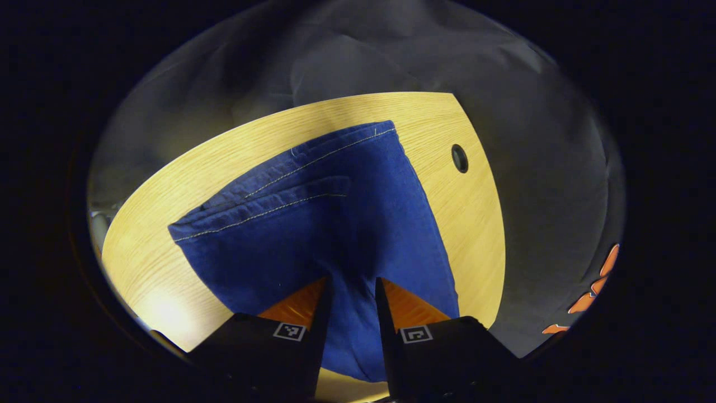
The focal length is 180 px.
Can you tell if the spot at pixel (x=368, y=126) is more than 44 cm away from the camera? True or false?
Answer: false
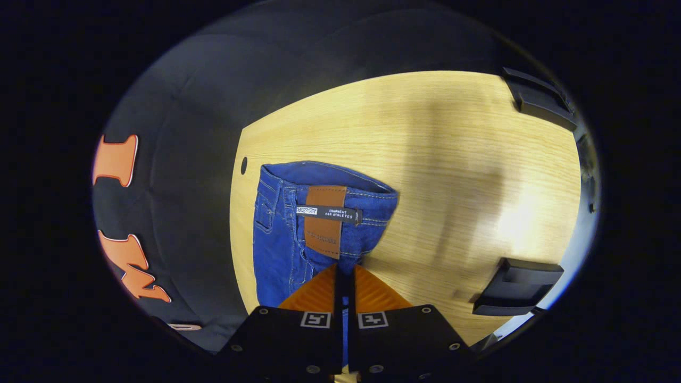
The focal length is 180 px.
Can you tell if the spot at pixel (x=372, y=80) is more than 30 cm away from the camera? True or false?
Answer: false
